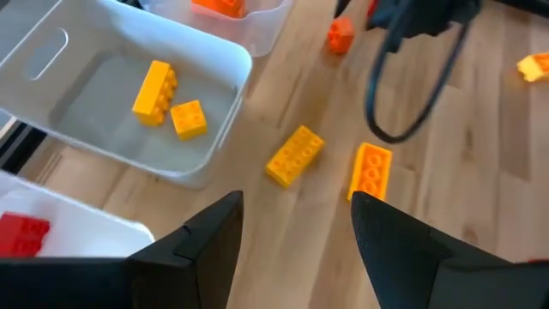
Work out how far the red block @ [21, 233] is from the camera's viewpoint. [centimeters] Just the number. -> 23.1
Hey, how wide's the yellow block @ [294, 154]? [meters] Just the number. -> 0.035
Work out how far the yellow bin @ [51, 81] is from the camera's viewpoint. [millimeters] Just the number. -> 275
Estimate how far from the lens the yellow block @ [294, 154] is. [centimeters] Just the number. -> 29.4
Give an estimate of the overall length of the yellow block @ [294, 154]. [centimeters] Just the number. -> 6.6
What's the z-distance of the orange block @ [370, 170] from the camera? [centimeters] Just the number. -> 29.6
